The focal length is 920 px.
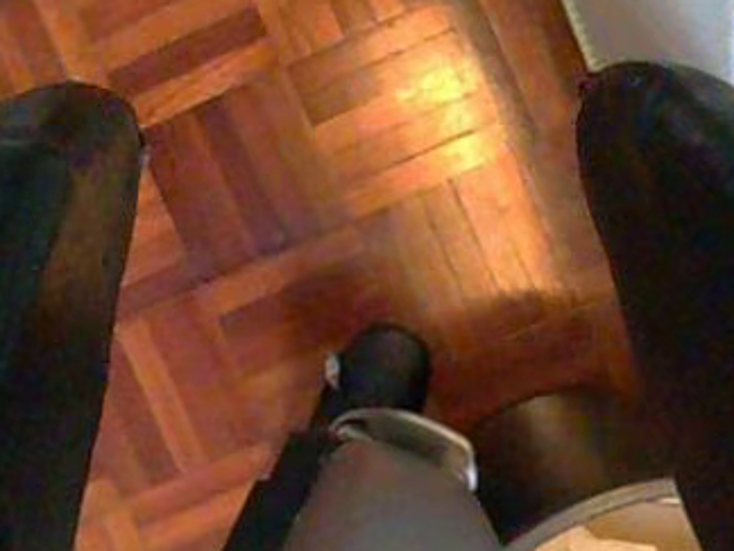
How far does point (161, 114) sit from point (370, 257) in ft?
0.606

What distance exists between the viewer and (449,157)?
659 mm

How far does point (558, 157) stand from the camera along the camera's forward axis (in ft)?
2.161

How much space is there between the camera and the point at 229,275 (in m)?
0.674

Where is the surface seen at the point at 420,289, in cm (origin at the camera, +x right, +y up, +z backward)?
(3.7, -1.0, -67.2)

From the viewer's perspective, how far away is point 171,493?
2.288ft

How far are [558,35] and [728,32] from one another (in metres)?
0.254

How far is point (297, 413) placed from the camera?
0.687 metres

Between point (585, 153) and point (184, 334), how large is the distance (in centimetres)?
60.3

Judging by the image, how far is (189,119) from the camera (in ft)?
2.161

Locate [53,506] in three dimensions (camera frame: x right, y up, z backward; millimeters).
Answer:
(-25, -18, -72)

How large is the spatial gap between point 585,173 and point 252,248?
57.7 cm

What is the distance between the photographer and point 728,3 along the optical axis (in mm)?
389

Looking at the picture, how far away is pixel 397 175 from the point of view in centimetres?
66.1

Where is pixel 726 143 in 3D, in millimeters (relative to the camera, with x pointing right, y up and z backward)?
(29, 11, -74)

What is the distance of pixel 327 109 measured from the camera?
25.82 inches

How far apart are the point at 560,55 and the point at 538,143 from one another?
0.213 ft

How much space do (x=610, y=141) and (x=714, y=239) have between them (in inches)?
0.93
